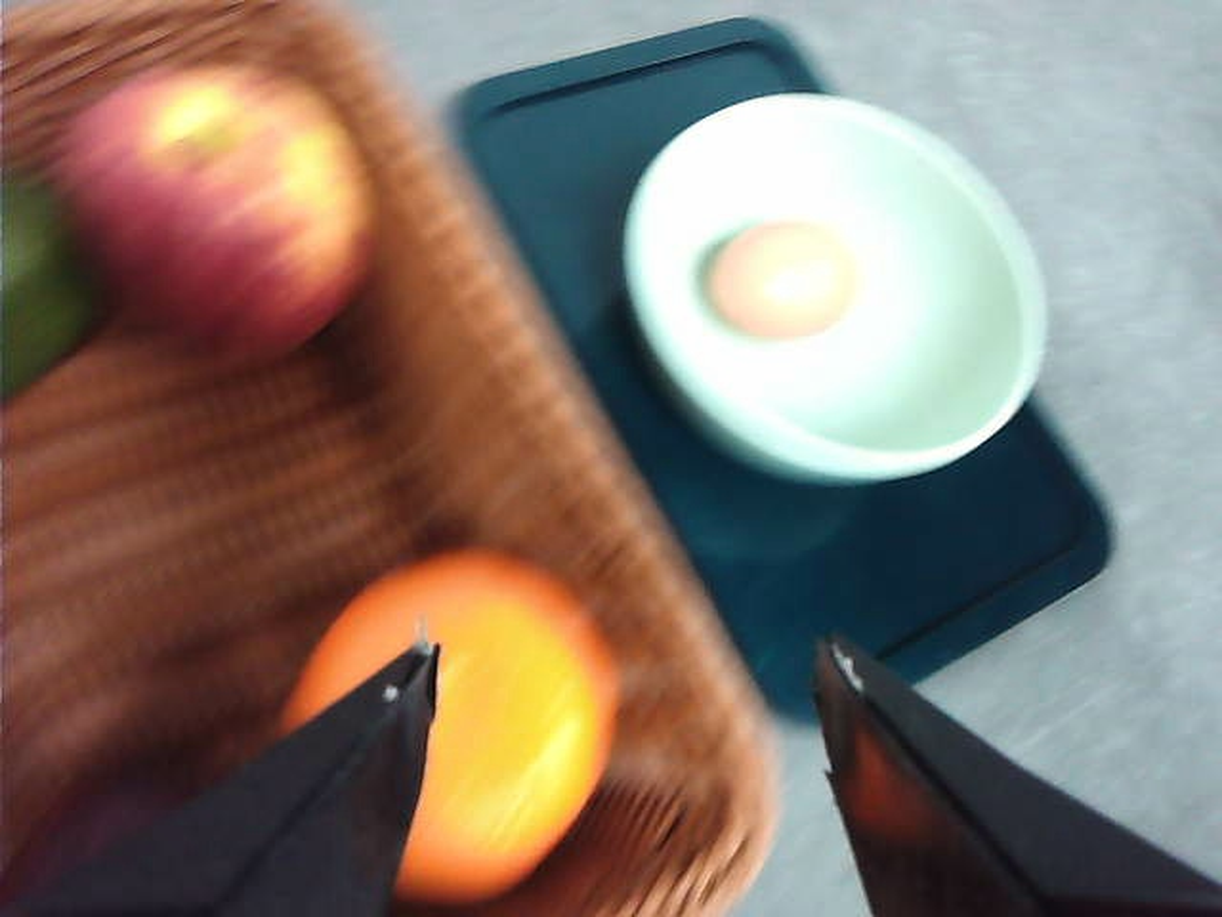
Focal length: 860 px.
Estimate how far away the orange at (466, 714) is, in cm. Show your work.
True size ≈ 7.5 cm
Opposite edges: (376, 583), (554, 843)
Size in the image = √((554 - 376)² + (843 - 583)²) = 315 px
Depth = focal length × true size / size in the image = 860 × 7.5 / 315 = 20.5 cm
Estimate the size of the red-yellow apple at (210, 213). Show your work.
True size ≈ 7.8 cm
Opposite edges: (104, 275), (347, 136)
Size in the image = √((347 - 104)² + (275 - 136)²) = 280 px
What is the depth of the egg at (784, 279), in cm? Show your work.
True size ≈ 6.1 cm
Opposite edges: (705, 279), (854, 279)
Size in the image = 854 - 705 = 149 px
Depth = focal length × true size / size in the image = 860 × 6.1 / 149 = 35.2 cm
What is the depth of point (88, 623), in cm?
23.8
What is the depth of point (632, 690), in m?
0.233
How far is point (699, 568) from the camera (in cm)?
29.8
